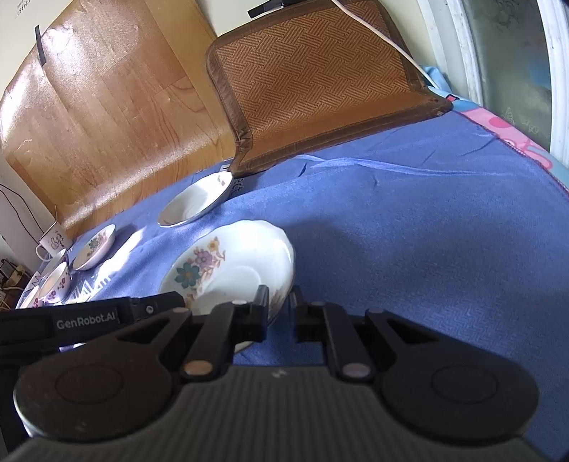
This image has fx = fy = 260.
Operator: Range to the spot at (x=64, y=286) (m)?
Robot: 0.331
Operator: Range to the spot at (x=253, y=82) (m)?
Robot: 0.424
Operator: Range to the spot at (x=381, y=131) (m)?
Robot: 0.307
Operator: Range to the spot at (x=345, y=46) (m)?
Robot: 0.372
Operator: Range to the spot at (x=322, y=57) (m)?
Robot: 0.388
Operator: Range to the spot at (x=458, y=192) (m)?
Robot: 0.182
Operator: Where along the depth axis is the spot at (x=346, y=120), counting from the camera (m)?
Robot: 0.374
